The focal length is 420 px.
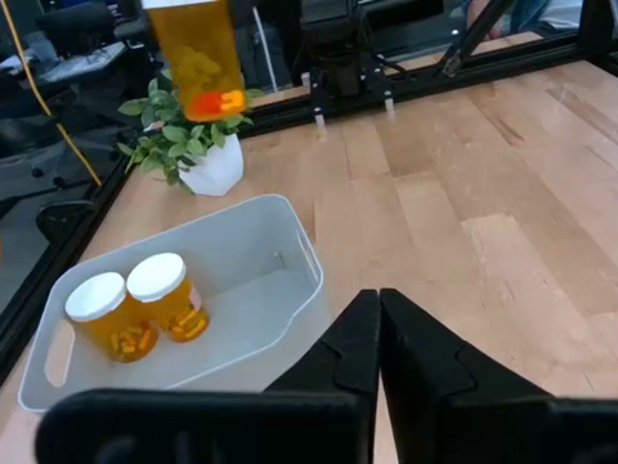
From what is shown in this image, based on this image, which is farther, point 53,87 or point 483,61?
point 53,87

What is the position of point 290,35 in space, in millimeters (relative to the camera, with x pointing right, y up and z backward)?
(-39, 421, -897)

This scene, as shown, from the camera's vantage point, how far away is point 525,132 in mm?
483

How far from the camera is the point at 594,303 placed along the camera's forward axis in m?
0.287

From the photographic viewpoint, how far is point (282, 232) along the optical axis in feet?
1.223

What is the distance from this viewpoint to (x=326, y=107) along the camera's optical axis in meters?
0.624

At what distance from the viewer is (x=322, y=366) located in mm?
65

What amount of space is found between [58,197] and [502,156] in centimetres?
272.2

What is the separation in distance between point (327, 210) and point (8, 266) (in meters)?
2.280

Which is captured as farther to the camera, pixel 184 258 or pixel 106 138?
pixel 106 138

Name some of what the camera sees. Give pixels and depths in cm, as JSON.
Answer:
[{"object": "white pot", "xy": [216, 169], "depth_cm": 49.8}]

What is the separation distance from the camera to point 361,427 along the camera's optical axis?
3.5 cm

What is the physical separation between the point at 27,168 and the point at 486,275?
3.479 meters

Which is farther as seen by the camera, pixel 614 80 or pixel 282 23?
pixel 282 23

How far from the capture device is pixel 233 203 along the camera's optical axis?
1.686 feet

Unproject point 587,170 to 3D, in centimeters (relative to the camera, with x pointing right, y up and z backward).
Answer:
(27.8, 6.1, -40.2)

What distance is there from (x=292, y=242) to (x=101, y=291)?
156 mm

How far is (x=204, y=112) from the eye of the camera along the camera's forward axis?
0.810 feet
